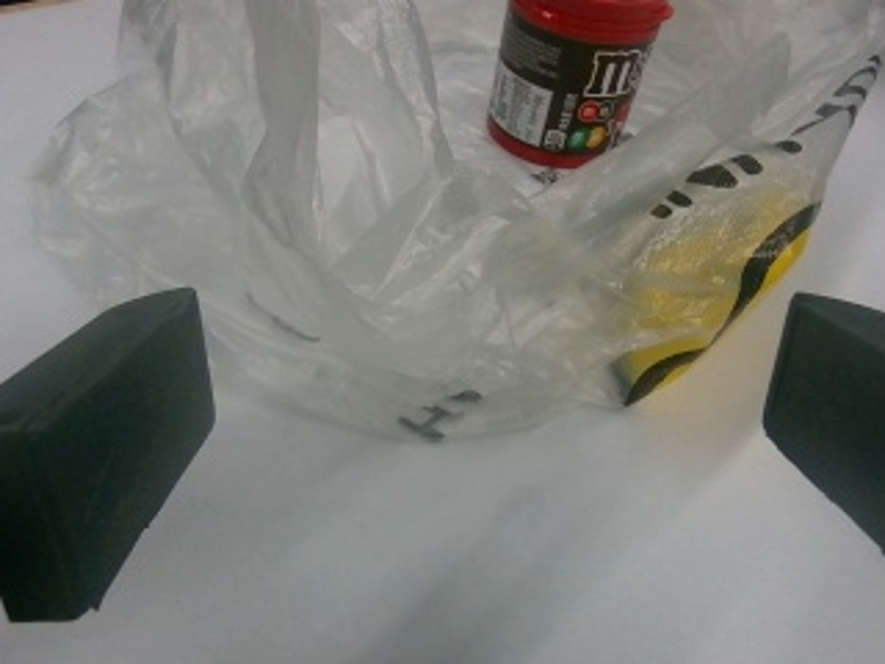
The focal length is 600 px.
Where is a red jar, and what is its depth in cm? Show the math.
Location: (573, 76)
Edge pixels: (496, 63), (637, 89)
Size in the image = sqrt((637 - 496)**2 + (89 - 63)**2) = 143 px
True size ~ 6.2 cm
Depth = focal length * true size / size in the image = 600 * 6.2 / 143 = 26.0 cm
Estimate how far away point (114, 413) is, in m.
0.07
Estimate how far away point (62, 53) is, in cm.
30.4
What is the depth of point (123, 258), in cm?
19.2
